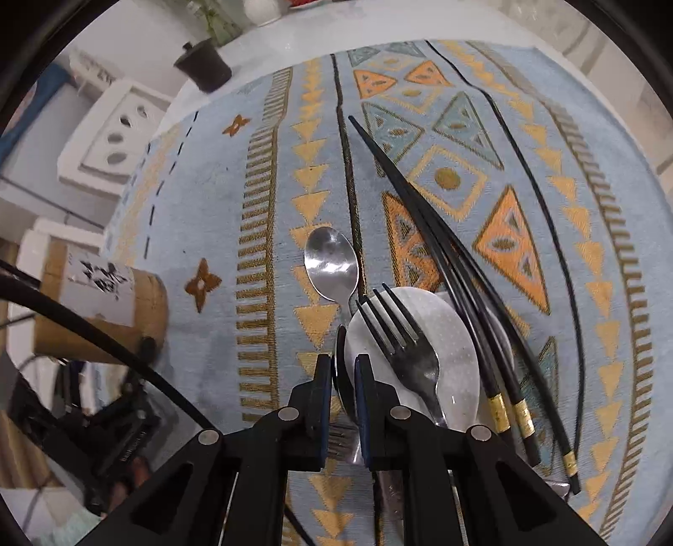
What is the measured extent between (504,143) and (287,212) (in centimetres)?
17.4

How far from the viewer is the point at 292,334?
0.157 metres

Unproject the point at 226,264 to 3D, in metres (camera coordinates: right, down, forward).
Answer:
(-0.085, -0.025, 0.184)

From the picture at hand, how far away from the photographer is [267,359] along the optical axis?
0.158m

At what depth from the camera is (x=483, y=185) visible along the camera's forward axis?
13.9 cm

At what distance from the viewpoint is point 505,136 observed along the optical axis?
0.138 m

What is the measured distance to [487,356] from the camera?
112 mm

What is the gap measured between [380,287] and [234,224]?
0.126 meters

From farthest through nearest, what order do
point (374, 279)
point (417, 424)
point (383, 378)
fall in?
point (374, 279)
point (383, 378)
point (417, 424)

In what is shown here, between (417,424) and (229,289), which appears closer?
(417,424)

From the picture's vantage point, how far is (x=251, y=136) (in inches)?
8.40

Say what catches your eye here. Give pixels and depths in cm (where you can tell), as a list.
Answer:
- white ceramic spoon [445, 360]: 11.6 cm
- metal spoon [340, 356]: 13.4 cm
- fork [393, 340]: 12.8 cm
- dark pot [204, 67]
- holder [104, 315]
- blue patterned cloth [251, 210]: 18.7 cm

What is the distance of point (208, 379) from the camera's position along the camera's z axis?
6.65 inches

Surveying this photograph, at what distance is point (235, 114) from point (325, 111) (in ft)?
0.487

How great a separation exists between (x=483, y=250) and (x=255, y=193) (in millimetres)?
171

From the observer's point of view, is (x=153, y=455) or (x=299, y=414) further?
(x=153, y=455)

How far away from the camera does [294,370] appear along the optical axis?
15.1 cm

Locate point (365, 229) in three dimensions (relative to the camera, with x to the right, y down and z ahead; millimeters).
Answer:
(17, -42, 157)
